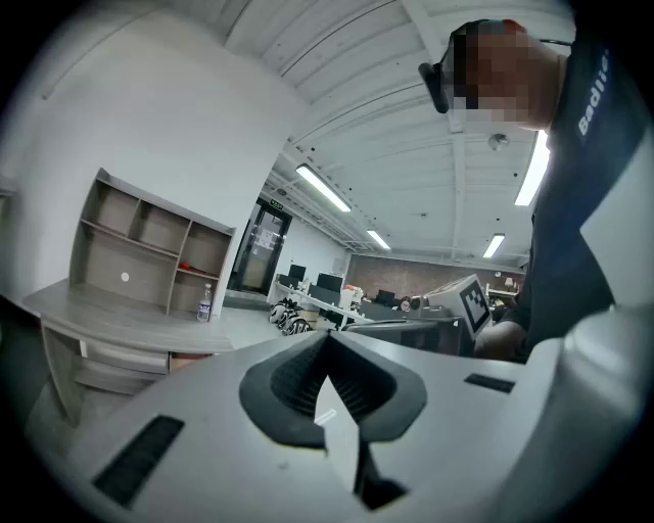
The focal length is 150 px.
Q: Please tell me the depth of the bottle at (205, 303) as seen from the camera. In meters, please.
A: roughly 0.729 meters
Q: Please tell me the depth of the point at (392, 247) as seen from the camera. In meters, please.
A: roughly 4.685 meters
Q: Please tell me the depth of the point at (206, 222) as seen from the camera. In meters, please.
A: roughly 0.725 meters
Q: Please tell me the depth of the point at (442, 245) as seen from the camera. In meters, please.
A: roughly 3.565 meters
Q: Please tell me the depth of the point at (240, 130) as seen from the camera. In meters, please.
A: roughly 0.805 meters
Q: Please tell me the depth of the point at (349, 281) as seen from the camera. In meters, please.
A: roughly 5.516 meters
